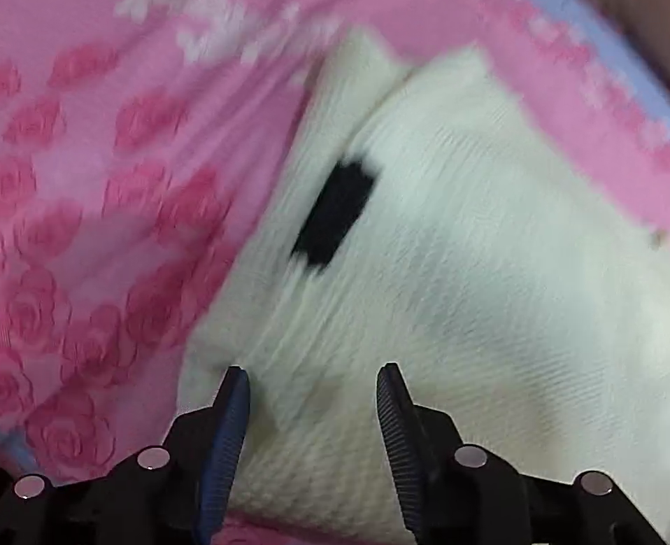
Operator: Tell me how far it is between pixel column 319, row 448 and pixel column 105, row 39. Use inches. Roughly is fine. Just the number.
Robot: 9
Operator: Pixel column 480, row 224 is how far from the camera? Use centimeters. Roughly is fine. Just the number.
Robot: 19
